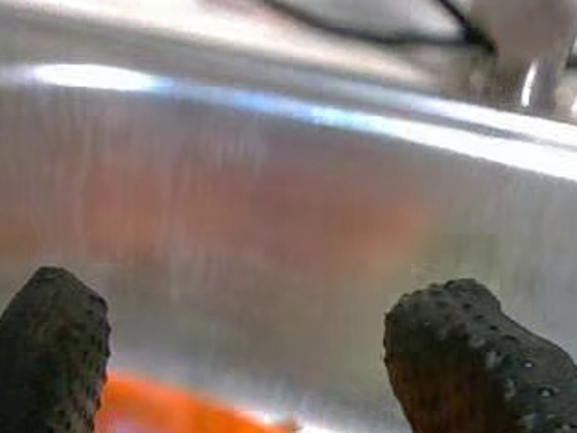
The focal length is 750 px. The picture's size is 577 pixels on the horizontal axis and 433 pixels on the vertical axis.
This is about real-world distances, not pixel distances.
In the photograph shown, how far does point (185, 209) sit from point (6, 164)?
0.241 ft

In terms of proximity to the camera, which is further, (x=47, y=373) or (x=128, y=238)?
(x=128, y=238)

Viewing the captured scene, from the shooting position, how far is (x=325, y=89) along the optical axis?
0.937ft

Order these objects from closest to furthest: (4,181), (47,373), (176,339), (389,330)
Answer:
(47,373) → (389,330) → (4,181) → (176,339)

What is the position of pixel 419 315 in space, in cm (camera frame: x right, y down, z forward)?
(1.7, 1.3, 9.6)

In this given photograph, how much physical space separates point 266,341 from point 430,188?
0.334ft

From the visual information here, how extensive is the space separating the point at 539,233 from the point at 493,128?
0.043 meters

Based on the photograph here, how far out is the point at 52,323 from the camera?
0.085 meters

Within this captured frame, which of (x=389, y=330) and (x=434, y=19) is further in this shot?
(x=434, y=19)

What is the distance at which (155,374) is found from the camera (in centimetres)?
33.3

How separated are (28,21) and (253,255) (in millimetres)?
136

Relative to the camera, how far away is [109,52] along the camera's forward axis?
28.8 centimetres

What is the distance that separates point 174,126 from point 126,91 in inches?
0.89

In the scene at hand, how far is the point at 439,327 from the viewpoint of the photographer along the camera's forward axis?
91 mm

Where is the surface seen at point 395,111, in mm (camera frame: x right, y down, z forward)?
(39, -39, 282)

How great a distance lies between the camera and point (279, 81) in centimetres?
28.7

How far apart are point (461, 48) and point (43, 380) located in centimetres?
29.2

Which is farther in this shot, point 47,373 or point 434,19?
point 434,19

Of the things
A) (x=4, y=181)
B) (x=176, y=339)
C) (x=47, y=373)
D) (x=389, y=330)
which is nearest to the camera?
(x=47, y=373)

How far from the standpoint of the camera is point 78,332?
0.284 feet

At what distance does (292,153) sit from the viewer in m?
0.287

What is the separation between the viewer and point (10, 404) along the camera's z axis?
67 millimetres

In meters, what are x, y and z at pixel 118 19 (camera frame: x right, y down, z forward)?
(-0.075, -0.087, 0.324)
